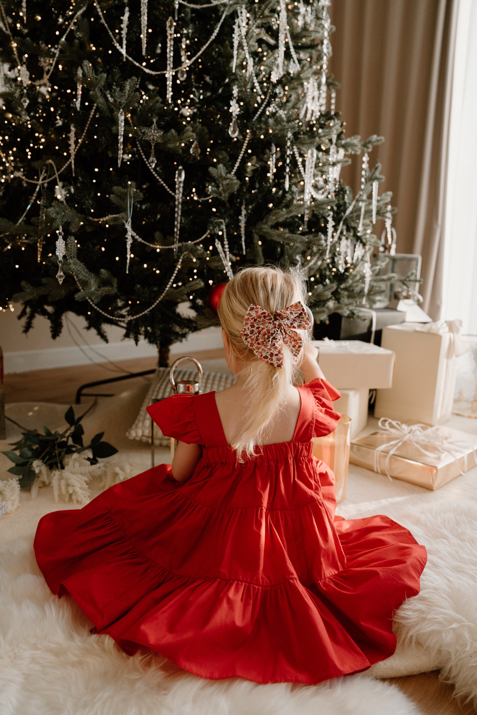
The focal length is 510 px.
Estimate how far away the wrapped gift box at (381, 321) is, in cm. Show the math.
Endpoints: (342, 316), (401, 323)
Actual span ≈ 26.6 cm
Apparent span = √((401 - 342)² + (323 - 316)²) = 59 px
Distance from the camera = focal length × actual span / apparent span = 510 × 26.6 / 59 = 229.9 cm
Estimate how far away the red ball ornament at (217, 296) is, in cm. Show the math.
Endpoints: (224, 282), (214, 312)
Actual span ≈ 11.0 cm
Apparent span = √((224 - 214)² + (312 - 282)²) = 32 px
Distance from the camera = focal length × actual span / apparent span = 510 × 11.0 / 32 = 175.3 cm
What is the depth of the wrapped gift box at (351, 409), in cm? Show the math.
Endpoints: (351, 389), (351, 439)
Actual span ≈ 19.5 cm
Apparent span = 439 - 389 = 50 px
Distance from the camera = focal length × actual span / apparent span = 510 × 19.5 / 50 = 198.9 cm
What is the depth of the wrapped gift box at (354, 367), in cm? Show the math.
Endpoints: (317, 360), (394, 362)
Actual span ≈ 29.1 cm
Apparent span = √((394 - 317)² + (362 - 360)²) = 77 px
Distance from the camera = focal length × actual span / apparent span = 510 × 29.1 / 77 = 192.7 cm
